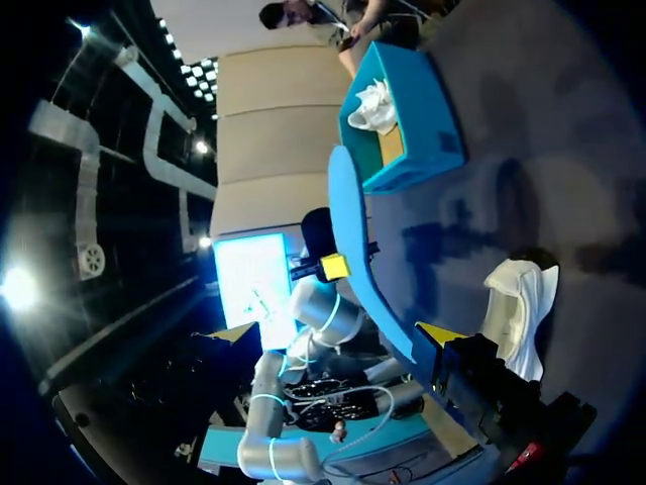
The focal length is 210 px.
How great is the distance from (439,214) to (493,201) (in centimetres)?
16.4

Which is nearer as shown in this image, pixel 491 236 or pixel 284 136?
pixel 491 236

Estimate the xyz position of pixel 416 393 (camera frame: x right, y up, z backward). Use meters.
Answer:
(0.639, -1.177, -1.347)

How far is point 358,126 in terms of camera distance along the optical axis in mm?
569

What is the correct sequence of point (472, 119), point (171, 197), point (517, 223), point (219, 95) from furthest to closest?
point (171, 197) > point (219, 95) > point (472, 119) > point (517, 223)

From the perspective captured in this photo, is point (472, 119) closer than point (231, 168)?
Yes

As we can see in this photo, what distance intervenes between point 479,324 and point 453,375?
0.379m

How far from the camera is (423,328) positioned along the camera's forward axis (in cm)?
10.7

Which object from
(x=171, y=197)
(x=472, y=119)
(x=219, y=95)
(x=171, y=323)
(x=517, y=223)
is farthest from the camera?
(x=171, y=197)

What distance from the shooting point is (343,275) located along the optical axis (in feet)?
0.729

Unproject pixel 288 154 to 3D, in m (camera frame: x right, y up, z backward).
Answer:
(-0.535, 1.022, -2.100)

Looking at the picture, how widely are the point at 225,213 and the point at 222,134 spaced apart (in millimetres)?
955

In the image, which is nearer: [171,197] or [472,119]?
[472,119]

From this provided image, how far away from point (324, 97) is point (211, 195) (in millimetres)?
4200

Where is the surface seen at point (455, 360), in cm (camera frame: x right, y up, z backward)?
(4.8, -4.5, -6.8)

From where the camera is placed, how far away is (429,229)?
500mm

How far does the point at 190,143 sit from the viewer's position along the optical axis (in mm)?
3847

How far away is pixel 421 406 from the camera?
74.04 inches

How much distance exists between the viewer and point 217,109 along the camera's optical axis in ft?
5.727

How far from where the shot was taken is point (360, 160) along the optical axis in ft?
2.166

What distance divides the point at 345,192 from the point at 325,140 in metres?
2.273

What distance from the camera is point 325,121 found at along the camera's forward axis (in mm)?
2094

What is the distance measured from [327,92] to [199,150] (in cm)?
392.1
